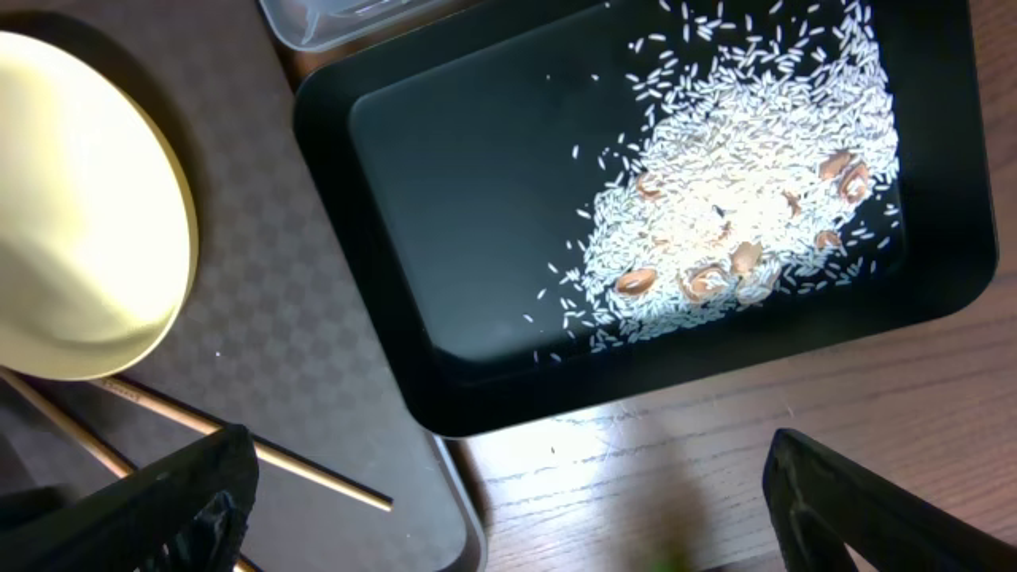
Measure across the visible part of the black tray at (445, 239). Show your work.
Physical size: about 28.1 cm
Edge pixels: (345, 253), (978, 92)
Size in the image = sqrt((978 - 345)^2 + (253 - 92)^2) = 653 px
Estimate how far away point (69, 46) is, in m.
0.267
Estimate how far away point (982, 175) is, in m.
0.214
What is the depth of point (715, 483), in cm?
30.2
